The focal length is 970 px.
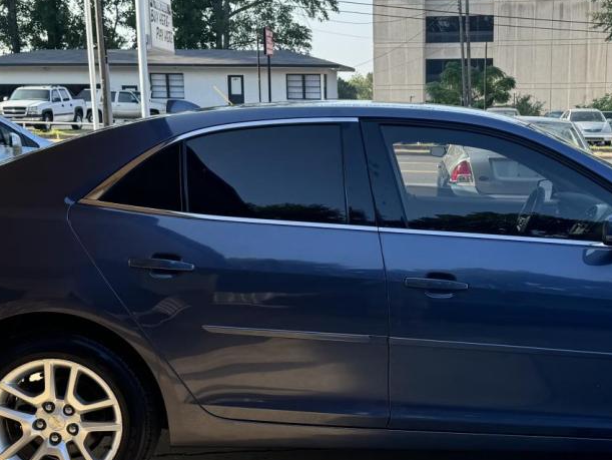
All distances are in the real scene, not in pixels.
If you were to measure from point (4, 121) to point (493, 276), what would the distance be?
27.9ft

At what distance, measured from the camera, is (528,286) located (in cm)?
376

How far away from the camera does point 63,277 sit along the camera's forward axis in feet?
12.8

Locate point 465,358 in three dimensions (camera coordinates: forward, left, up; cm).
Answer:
(380, -63, -51)

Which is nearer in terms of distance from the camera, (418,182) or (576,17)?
(418,182)

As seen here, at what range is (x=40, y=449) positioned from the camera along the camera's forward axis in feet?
13.1

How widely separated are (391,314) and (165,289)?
892mm

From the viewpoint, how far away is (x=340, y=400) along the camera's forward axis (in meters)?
3.88

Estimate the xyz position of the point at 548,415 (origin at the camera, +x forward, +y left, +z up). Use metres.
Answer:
(3.82, -0.98, -0.75)

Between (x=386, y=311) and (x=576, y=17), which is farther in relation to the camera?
(x=576, y=17)

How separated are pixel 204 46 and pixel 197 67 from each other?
519 inches

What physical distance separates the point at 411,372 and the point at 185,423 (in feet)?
3.06

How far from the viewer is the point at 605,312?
3.75m

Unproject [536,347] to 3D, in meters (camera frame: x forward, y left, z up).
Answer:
(3.77, -0.92, -0.47)

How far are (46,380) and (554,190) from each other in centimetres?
219

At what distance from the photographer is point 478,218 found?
391 cm

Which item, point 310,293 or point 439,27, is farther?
point 439,27

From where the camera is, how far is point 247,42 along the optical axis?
6500 centimetres

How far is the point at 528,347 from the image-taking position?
377 centimetres

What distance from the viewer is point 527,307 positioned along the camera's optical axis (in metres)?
3.76

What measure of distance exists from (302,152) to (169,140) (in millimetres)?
551
